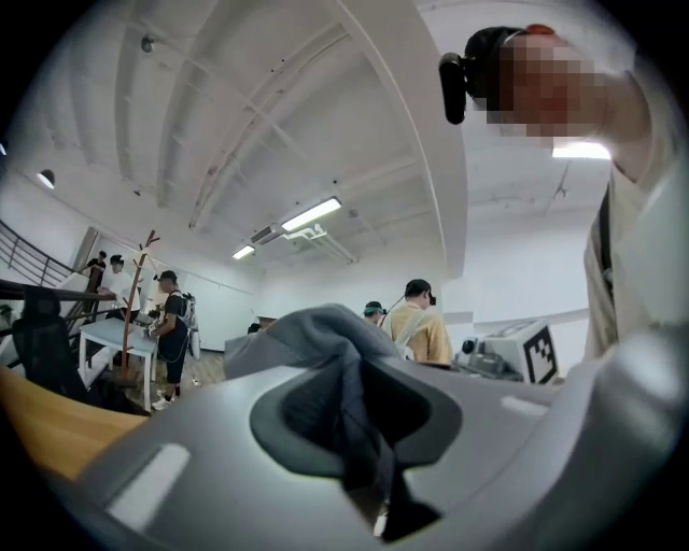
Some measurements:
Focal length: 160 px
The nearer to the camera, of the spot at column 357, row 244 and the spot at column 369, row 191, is the spot at column 369, row 191.
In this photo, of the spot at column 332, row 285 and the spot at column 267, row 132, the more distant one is the spot at column 332, row 285.
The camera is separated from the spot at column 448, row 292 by 2.15 metres.
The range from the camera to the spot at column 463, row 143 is 0.59 metres.
